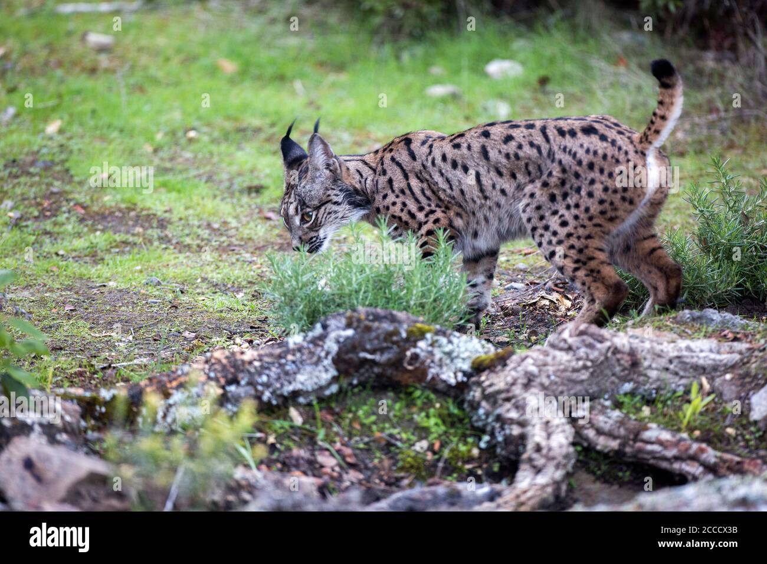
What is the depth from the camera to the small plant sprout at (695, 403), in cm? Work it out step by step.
Edges: (712, 394), (683, 431)
True size parallel to the image plane: about 25.5 cm
Apparent size = sqrt((712 - 683)^2 + (431 - 394)^2) = 47 px
Focal length: about 830 px
Depth = focal length * true size / apparent size = 830 * 25.5 / 47 = 450.3 cm
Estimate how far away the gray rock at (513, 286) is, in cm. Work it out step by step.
Edges: (503, 287), (526, 287)
True size parallel to the image plane: about 21.1 cm
Apparent size = 526 - 503 = 23 px
Depth = focal length * true size / apparent size = 830 * 21.1 / 23 = 761.4 cm
